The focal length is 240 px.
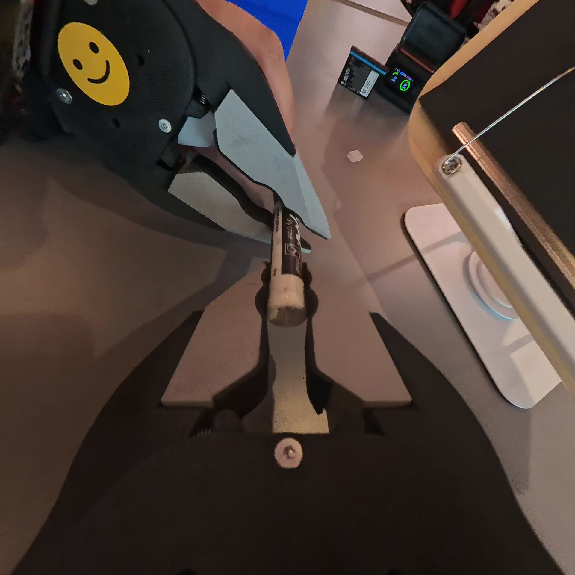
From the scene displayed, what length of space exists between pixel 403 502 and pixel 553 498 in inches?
11.25

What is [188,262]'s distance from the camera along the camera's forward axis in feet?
0.583

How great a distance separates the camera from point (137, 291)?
159mm

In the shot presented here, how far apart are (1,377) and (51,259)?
69 mm

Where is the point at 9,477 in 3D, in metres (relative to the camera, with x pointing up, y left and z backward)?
(-0.088, 0.129, -0.112)

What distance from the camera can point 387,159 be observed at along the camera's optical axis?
310mm

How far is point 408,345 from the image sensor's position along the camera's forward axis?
80 mm

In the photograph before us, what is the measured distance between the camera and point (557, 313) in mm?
138

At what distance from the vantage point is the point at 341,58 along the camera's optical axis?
0.373 m

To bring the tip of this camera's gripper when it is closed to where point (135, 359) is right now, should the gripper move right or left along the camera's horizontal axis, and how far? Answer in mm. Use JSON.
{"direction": "left", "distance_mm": 91}

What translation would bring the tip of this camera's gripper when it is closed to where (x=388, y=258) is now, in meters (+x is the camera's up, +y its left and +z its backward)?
(0.014, -0.102, -0.091)

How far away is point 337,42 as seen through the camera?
0.391 m

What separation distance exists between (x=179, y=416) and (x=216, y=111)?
12.8cm

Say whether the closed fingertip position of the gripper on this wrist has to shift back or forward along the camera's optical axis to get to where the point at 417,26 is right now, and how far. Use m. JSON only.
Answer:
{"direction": "forward", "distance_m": 0.182}

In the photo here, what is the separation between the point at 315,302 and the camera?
0.332 ft

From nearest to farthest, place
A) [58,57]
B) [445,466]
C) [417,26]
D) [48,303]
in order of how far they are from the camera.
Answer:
[445,466] < [58,57] < [48,303] < [417,26]

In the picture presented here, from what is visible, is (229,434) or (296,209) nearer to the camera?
(229,434)

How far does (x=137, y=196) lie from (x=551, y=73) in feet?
0.933

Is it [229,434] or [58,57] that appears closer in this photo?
[229,434]

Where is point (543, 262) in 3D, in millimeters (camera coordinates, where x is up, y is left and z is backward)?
(16, -158, -149)

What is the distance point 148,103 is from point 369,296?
197mm

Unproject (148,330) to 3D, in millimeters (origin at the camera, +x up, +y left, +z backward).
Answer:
(-27, 88, -153)

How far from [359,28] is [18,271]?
0.623m

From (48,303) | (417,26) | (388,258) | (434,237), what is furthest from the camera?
(417,26)

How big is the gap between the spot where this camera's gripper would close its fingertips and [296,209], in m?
0.035

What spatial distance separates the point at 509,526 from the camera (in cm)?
4.3

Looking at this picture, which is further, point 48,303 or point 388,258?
point 388,258
